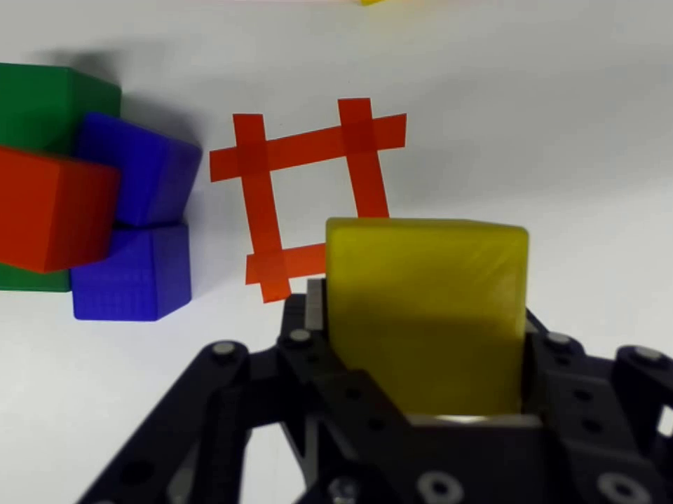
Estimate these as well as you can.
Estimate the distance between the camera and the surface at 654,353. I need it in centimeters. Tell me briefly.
It's 12.2 centimeters away.
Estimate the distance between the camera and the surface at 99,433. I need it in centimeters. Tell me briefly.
It's 31.6 centimeters away.
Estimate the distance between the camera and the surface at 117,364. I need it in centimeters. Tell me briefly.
It's 31.0 centimeters away.
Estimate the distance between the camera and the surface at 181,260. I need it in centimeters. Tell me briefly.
It's 28.4 centimeters away.
